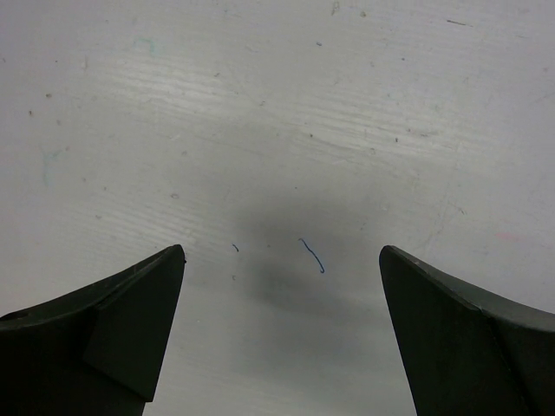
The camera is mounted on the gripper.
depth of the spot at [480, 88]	0.18m.
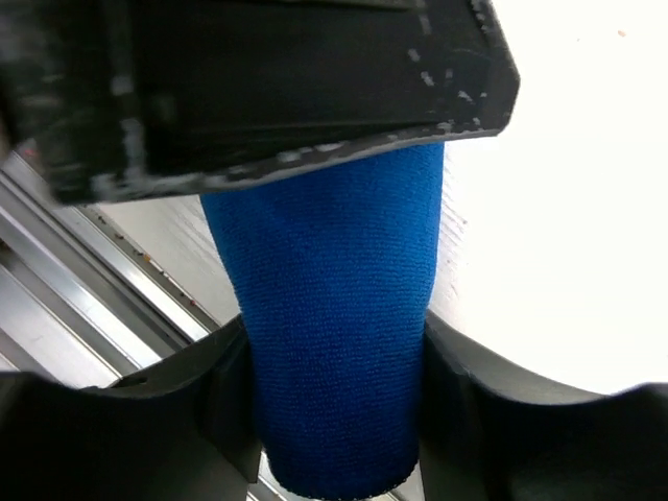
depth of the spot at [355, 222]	0.09m.
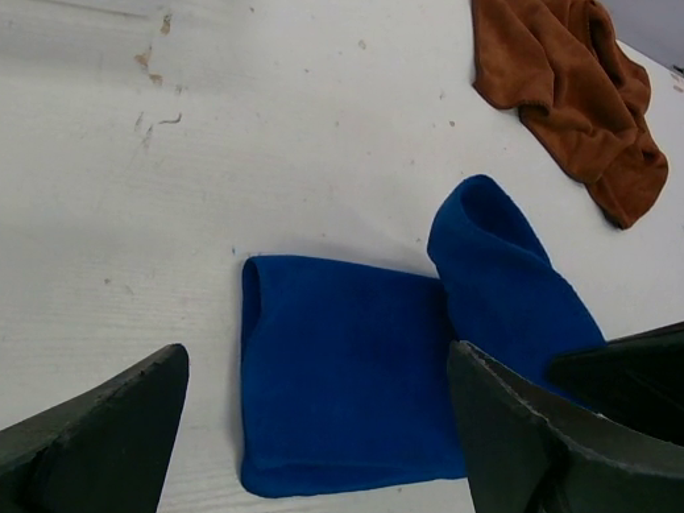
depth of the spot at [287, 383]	0.32m.
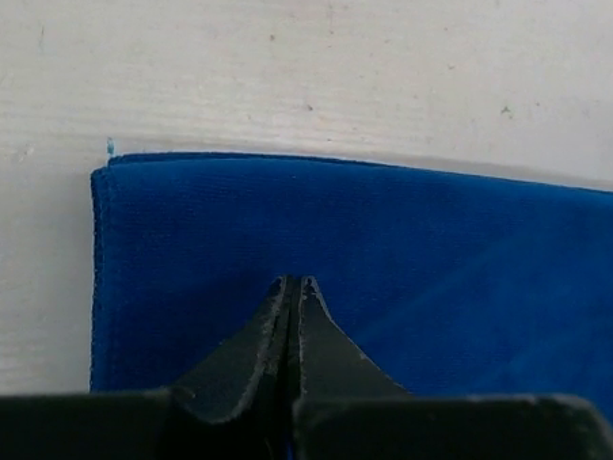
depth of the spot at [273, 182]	0.16m.
